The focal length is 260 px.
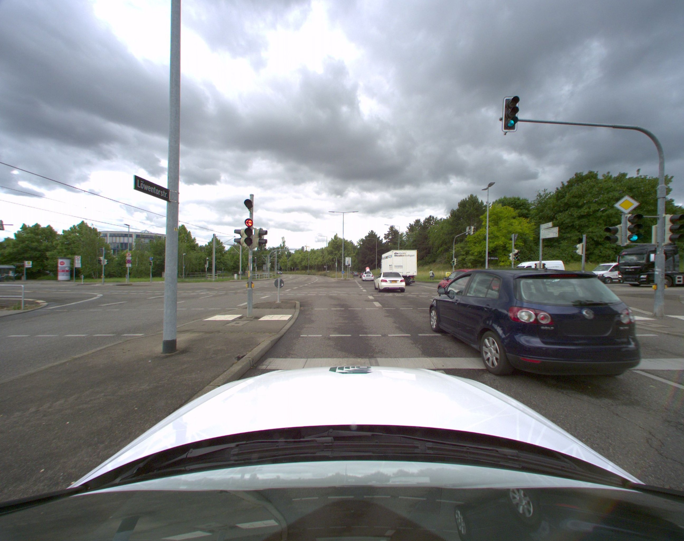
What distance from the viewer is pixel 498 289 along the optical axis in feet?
14.3

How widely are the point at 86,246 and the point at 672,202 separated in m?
105

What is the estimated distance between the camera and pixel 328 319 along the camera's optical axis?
7929 mm

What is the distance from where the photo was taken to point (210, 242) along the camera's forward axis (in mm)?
69888

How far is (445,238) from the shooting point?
60582mm

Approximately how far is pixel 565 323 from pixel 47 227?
86.3 meters

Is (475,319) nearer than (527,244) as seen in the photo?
Yes

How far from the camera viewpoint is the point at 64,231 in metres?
52.8

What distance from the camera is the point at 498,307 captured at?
3677mm

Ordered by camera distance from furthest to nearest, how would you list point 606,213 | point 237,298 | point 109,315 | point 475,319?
point 606,213 → point 237,298 → point 109,315 → point 475,319

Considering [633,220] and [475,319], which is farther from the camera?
[633,220]

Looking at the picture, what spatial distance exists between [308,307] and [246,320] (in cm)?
328

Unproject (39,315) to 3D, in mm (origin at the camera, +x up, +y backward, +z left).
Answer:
(-1657, -9305, 11178)

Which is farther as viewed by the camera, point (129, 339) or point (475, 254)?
point (475, 254)

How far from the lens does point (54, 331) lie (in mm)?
6757

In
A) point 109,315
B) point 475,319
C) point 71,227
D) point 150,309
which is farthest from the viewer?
point 71,227

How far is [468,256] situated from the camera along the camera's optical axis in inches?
1902

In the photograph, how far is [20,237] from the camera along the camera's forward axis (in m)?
50.8

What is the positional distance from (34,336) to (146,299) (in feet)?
32.2

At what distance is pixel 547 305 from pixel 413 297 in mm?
11291

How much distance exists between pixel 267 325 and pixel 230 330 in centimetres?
95

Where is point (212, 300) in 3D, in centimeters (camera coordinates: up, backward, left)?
(-165, -1373, 724)

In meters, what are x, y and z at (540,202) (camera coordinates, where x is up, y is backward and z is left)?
(13.39, -52.32, -39.50)
